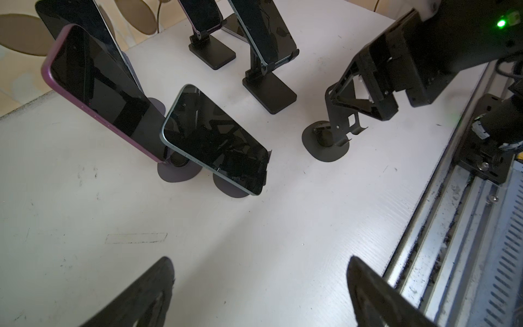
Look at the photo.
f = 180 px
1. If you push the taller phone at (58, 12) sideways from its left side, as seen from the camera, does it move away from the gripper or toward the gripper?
Toward the gripper.
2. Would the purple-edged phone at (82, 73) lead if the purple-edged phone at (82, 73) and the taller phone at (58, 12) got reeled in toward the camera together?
Yes.
